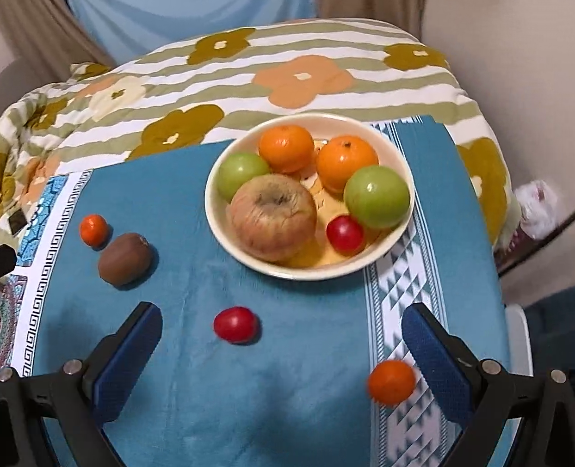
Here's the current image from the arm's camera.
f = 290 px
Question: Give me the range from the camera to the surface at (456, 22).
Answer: 70.1 cm

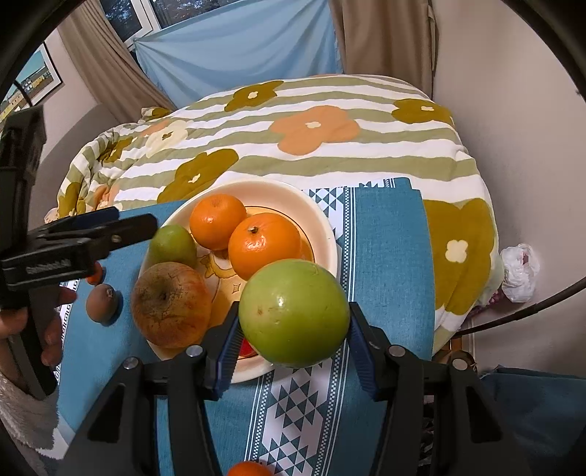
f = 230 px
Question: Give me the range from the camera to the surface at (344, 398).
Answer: 14.1 cm

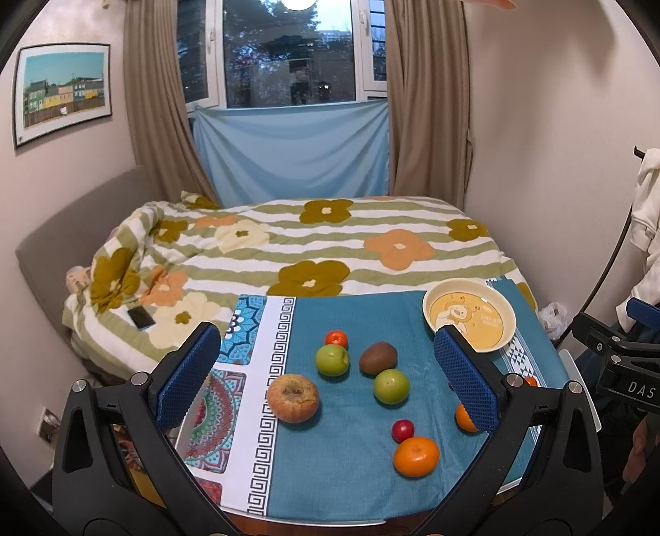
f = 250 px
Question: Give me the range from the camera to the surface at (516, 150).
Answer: 89.8 cm

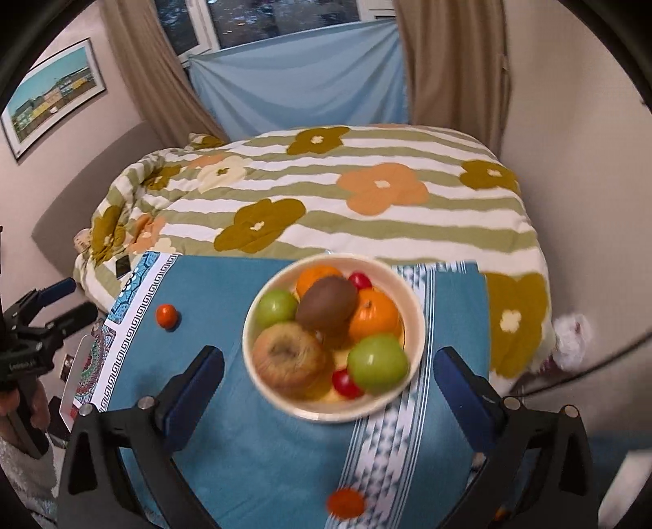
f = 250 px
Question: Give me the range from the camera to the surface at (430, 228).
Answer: 60.2 cm

